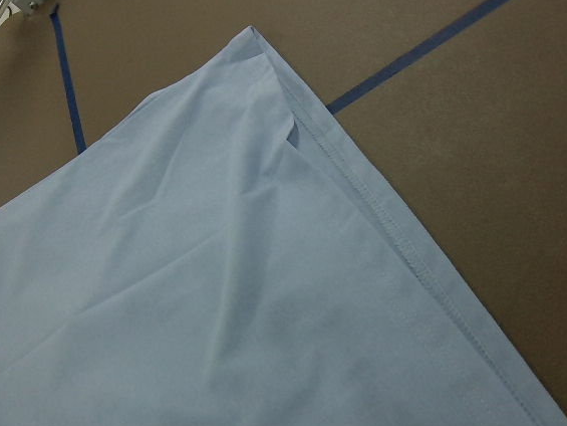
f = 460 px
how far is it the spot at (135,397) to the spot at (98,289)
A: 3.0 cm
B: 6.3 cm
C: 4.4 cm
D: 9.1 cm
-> D
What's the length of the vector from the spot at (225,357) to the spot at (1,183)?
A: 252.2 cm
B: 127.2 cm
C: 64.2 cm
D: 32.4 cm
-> D
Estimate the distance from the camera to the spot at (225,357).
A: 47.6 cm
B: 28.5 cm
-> B
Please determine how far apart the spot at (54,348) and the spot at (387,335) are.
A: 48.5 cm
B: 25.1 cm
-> B
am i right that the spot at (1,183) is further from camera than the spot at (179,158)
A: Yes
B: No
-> A
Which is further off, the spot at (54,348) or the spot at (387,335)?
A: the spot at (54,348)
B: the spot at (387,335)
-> A
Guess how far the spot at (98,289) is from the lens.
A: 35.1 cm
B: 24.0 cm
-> A
